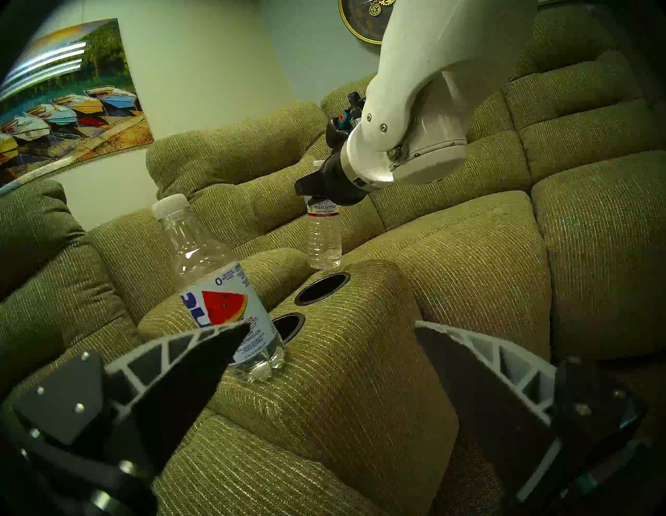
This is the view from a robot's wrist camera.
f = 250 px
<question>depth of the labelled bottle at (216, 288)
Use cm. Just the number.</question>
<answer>22.9</answer>
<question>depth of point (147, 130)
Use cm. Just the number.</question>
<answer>101.6</answer>
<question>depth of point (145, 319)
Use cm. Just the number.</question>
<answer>49.2</answer>
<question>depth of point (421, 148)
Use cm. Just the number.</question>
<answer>21.1</answer>
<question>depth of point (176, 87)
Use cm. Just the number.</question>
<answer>113.4</answer>
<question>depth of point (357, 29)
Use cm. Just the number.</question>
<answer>130.3</answer>
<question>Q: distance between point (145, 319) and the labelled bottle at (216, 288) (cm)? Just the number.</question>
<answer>40.3</answer>
